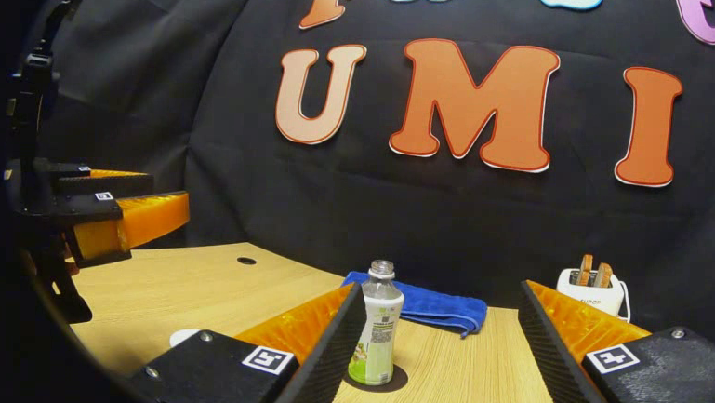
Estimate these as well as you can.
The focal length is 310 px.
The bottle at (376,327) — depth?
Around 32.0cm.
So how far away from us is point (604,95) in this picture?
Around 40.9cm.
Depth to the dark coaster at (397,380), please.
Around 36.5cm.
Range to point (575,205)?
Around 47.7cm.
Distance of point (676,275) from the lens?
Around 35.1cm.
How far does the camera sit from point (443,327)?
Around 54.7cm.
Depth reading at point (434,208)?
Around 63.4cm.
